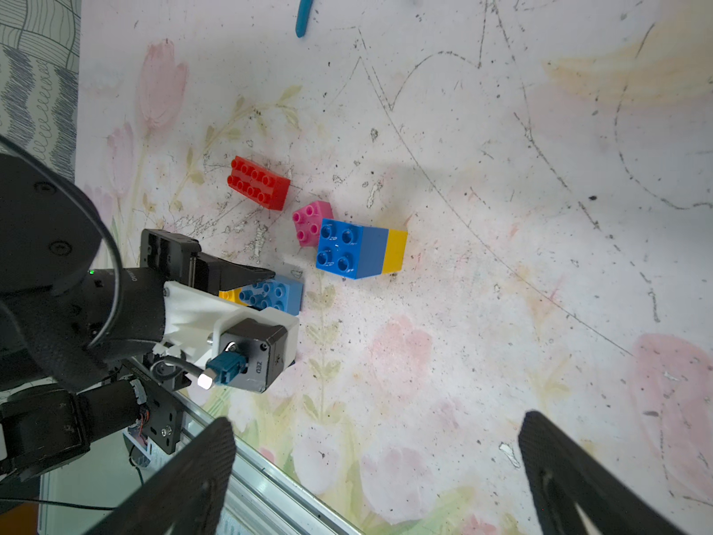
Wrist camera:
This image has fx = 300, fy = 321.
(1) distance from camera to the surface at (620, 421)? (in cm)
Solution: 18.3 cm
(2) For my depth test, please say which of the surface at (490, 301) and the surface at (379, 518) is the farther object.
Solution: the surface at (379, 518)
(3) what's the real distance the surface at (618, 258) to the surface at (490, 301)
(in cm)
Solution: 8.1 cm
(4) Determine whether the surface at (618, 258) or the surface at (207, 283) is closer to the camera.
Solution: the surface at (618, 258)
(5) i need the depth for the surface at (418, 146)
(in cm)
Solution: 23.8 cm
